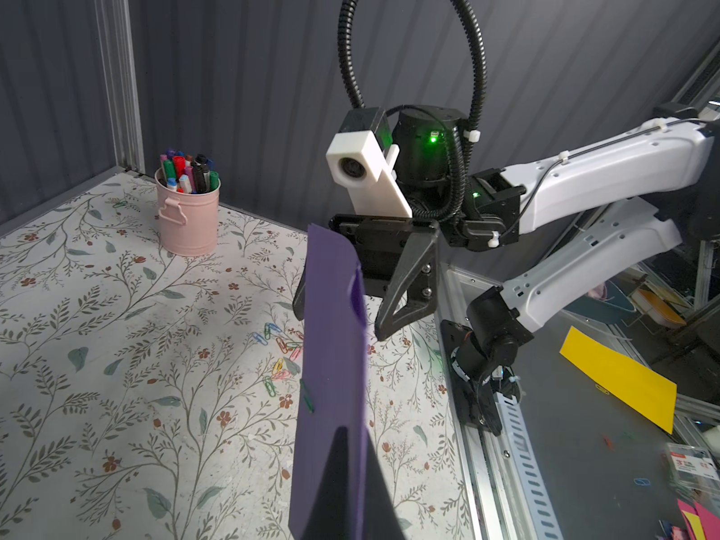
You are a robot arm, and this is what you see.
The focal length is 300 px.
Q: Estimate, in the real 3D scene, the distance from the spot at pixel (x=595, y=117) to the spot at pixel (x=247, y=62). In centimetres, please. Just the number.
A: 66.2
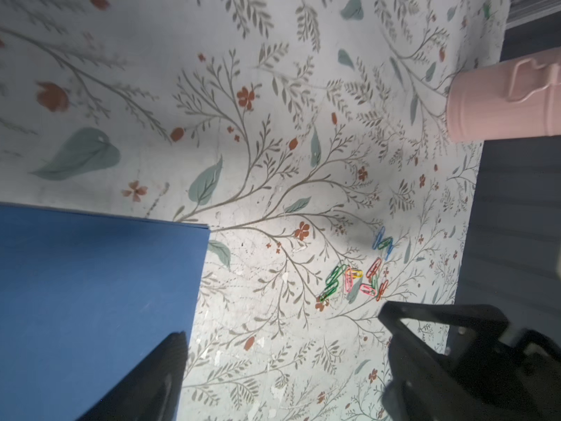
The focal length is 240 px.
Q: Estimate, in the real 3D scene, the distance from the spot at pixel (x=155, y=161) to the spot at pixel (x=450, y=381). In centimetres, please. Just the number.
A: 15.4
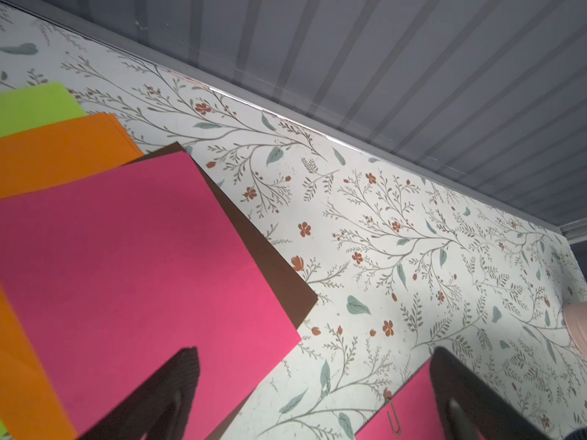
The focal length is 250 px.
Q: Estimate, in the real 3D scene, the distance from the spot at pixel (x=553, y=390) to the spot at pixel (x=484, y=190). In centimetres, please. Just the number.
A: 34.6
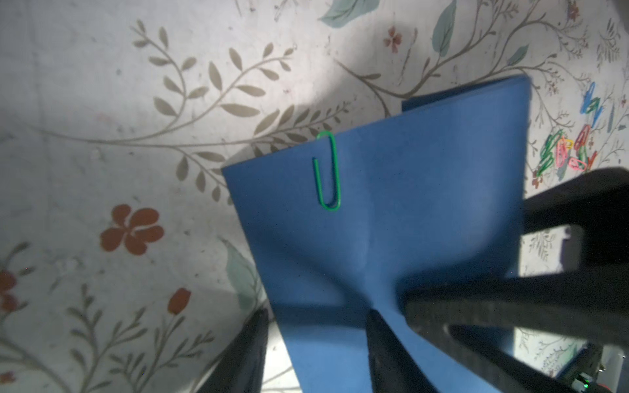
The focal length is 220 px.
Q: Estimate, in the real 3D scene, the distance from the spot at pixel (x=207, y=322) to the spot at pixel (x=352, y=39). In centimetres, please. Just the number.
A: 12.8
